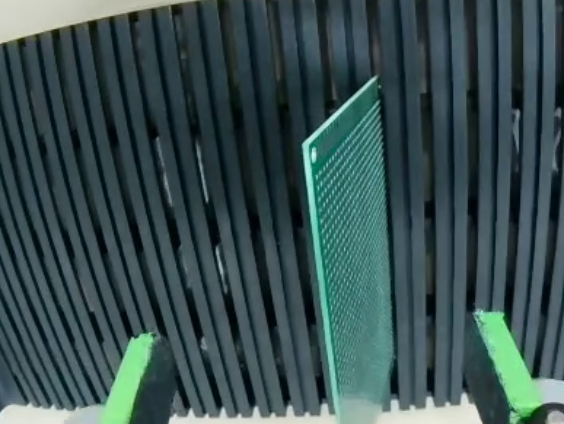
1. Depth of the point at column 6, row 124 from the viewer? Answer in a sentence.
From where the picture was taken, the point at column 6, row 124 is about 191 millimeters away.
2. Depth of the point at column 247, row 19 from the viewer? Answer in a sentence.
From where the picture was taken, the point at column 247, row 19 is about 167 millimeters away.
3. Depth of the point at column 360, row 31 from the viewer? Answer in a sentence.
From where the picture was taken, the point at column 360, row 31 is about 162 millimeters away.
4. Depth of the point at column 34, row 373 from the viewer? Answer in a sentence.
From where the picture was taken, the point at column 34, row 373 is about 242 millimeters away.
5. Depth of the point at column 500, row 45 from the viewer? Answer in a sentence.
From where the picture was taken, the point at column 500, row 45 is about 158 millimeters away.
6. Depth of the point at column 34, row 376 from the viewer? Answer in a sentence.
From where the picture was taken, the point at column 34, row 376 is about 242 millimeters away.
